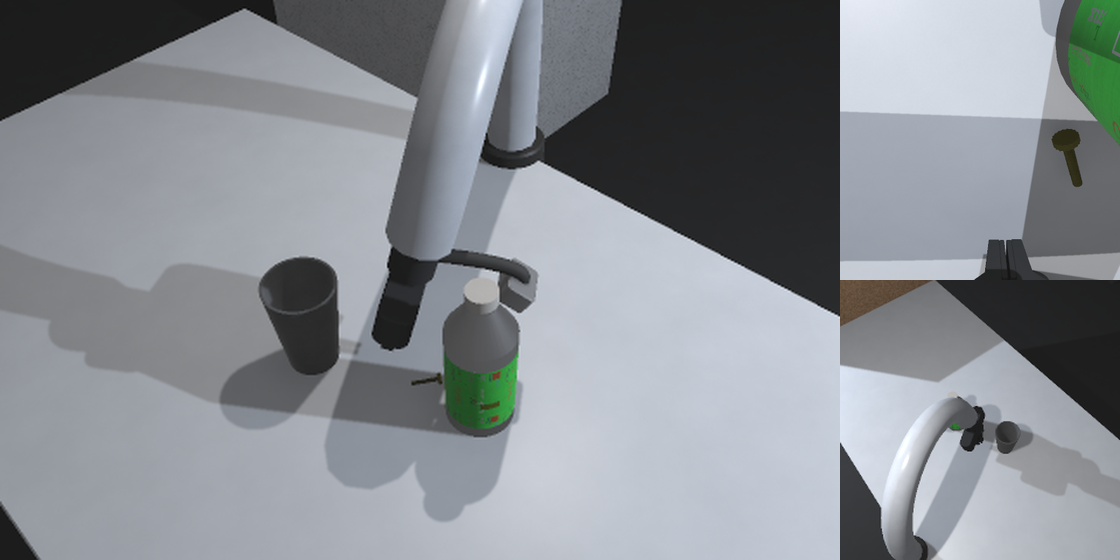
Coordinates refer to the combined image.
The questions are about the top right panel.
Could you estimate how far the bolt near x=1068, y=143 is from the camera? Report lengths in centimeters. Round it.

11cm

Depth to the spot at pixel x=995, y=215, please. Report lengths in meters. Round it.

0.15m

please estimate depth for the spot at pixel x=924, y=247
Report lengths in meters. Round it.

0.16m

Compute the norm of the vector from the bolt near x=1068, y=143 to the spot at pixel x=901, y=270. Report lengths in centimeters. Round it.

14cm

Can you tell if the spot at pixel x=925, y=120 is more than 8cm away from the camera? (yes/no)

yes

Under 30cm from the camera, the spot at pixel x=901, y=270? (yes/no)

yes

